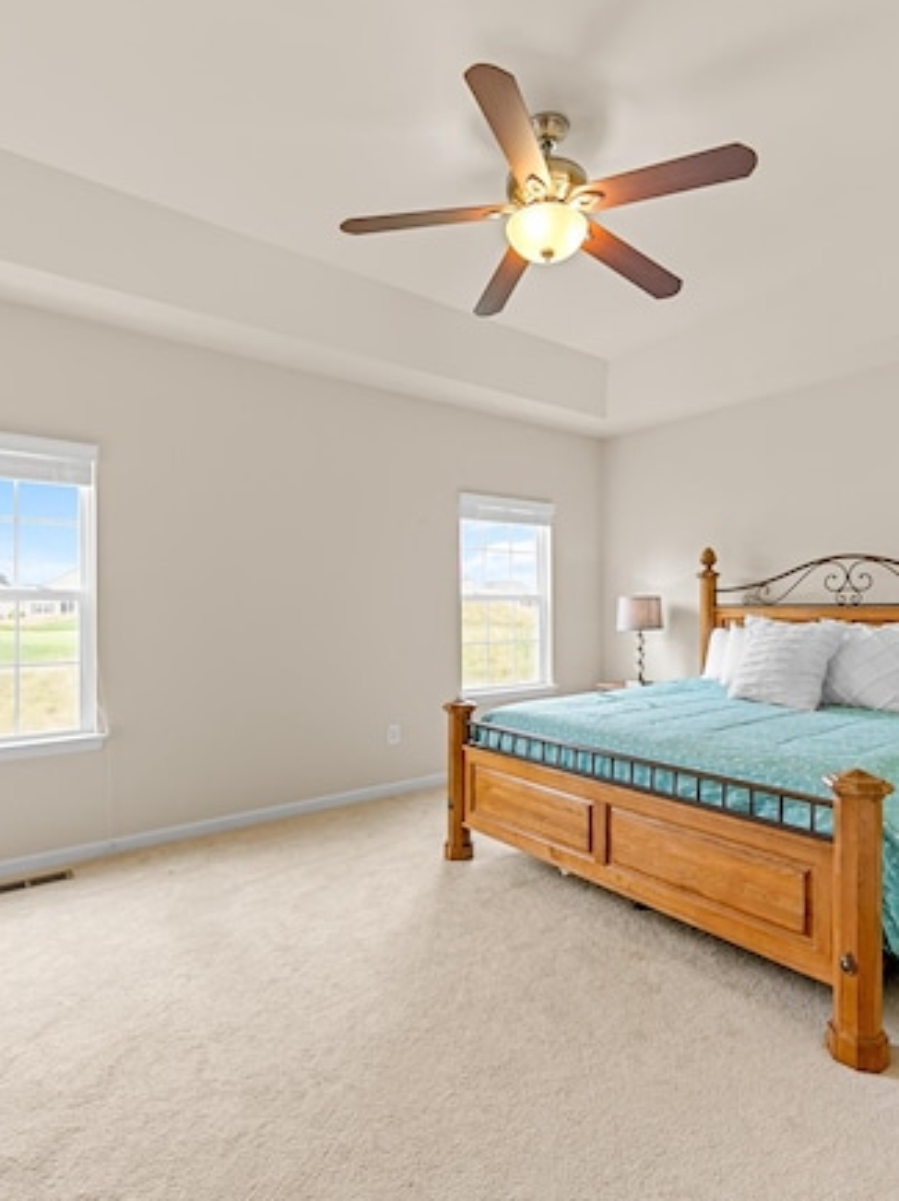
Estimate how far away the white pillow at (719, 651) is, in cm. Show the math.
Opposite edges: (733, 625), (720, 683)
Real size ≈ 35.1 cm
Size in pixels = √((733 − 720)² + (683 − 625)²) = 59 px
Focal length ≈ 740 px
Distance from the camera = focal length × real size / size in pixels = 740 × 35.1 / 59 = 440.2 cm
